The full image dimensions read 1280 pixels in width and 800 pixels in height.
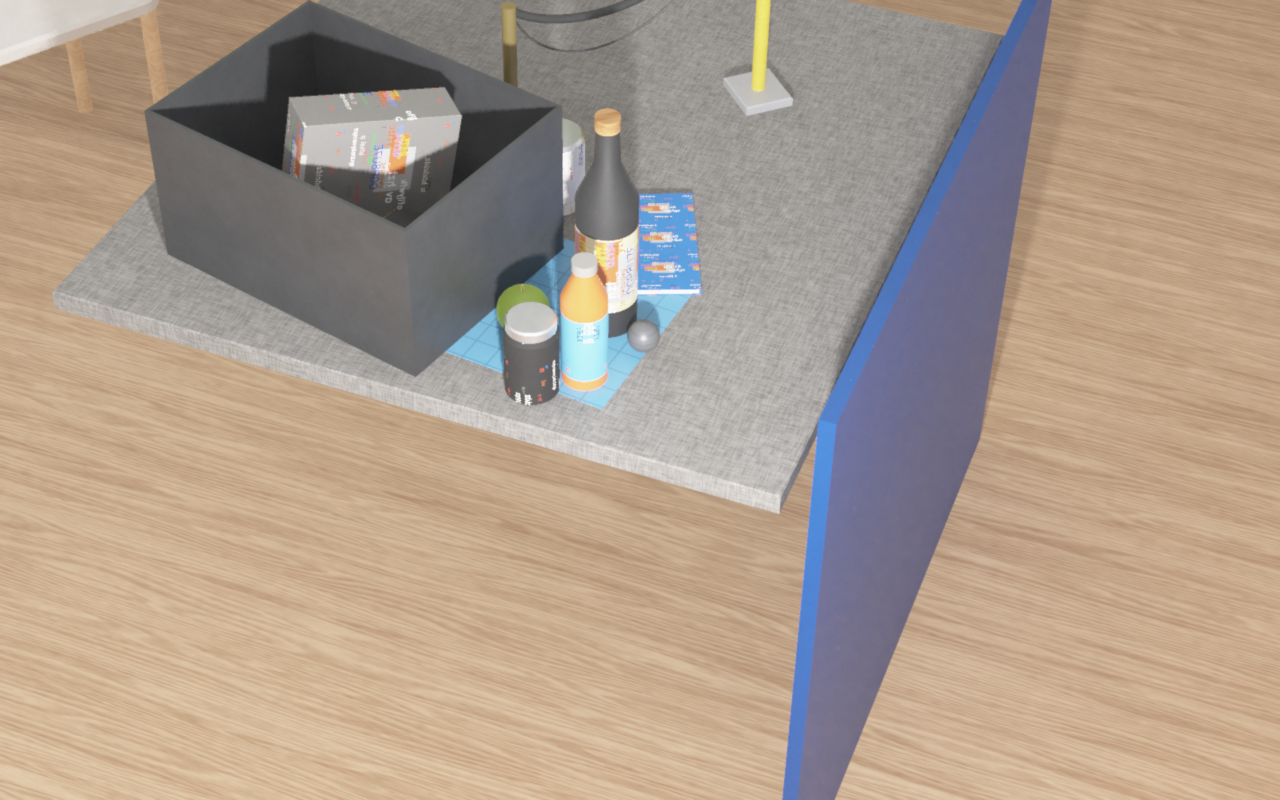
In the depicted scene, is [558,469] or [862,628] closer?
[862,628]

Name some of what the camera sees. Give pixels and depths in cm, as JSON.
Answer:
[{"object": "jar", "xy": [531, 353], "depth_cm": 255.7}, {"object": "bottle", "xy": [584, 326], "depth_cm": 257.2}]

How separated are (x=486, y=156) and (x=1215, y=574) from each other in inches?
56.46

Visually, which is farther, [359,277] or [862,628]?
[862,628]

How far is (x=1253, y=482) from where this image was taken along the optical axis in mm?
3676

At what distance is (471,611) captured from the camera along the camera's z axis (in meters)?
3.440

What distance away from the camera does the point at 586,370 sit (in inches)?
103.08

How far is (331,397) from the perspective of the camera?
12.444 ft

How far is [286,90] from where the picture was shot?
2879 millimetres

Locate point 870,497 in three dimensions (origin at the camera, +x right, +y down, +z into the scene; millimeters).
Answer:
(286, 121, 2763)

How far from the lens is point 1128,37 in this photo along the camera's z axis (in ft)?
15.237

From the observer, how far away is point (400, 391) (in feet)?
8.658

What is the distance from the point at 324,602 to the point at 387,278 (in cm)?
100.5

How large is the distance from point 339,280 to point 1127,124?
7.402 feet

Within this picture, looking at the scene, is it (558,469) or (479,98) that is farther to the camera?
(558,469)

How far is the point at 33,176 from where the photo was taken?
4.235m

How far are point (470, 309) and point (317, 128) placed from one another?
28.4cm

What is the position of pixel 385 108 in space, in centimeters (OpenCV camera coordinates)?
(-30.4, -34.8, 266.0)
